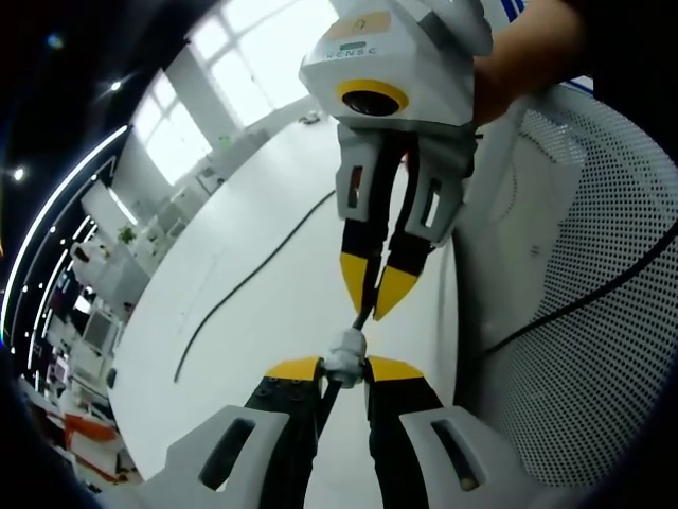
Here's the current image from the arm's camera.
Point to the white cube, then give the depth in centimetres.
White cube not visible.
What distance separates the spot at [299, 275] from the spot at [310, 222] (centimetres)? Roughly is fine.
Roughly 14 centimetres.
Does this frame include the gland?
Yep.
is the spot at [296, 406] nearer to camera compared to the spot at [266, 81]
Yep.
